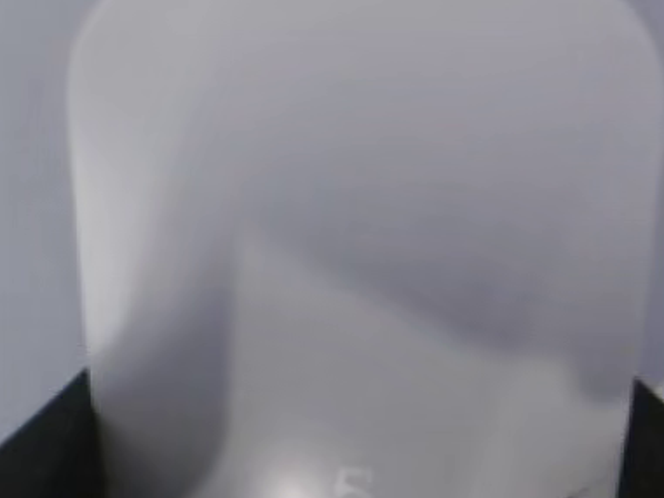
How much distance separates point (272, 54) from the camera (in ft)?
0.272

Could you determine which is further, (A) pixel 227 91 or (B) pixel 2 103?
(B) pixel 2 103

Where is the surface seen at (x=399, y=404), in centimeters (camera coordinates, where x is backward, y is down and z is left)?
(-9.5, 1.7, -0.8)

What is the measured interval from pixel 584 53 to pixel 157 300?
0.051 metres

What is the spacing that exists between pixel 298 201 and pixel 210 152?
0.033 feet

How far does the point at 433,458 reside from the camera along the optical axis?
0.317 feet

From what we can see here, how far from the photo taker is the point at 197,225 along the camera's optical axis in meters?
0.089

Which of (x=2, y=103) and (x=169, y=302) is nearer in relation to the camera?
(x=169, y=302)

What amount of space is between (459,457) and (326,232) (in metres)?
0.030

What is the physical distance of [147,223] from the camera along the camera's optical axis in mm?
90

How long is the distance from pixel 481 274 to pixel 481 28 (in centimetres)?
2.5

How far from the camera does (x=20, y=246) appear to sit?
13.0cm

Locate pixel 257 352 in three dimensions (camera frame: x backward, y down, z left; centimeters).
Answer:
(-9.4, 1.1, 0.8)

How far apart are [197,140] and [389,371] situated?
0.105 feet

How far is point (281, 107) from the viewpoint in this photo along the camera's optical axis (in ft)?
0.277

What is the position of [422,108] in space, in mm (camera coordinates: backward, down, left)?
(-83, -14, -9)

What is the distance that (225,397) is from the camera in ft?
0.315

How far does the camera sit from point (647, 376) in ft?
0.410

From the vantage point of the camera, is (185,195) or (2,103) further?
(2,103)

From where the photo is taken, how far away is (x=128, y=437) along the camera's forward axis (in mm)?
101
